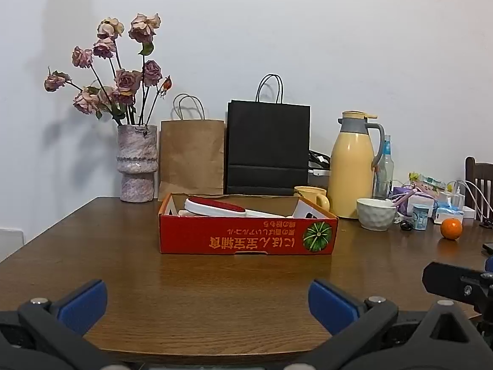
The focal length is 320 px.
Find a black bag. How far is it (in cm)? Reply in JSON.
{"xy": [268, 147], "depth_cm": 94.5}
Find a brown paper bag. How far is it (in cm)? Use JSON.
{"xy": [192, 158], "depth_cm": 99.1}
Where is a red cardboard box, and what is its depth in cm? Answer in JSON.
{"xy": [246, 236], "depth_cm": 54.9}
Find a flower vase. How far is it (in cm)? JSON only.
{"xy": [136, 162], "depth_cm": 93.2}
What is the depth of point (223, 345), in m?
0.305
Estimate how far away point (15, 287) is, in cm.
38.1
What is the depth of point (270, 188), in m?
0.964
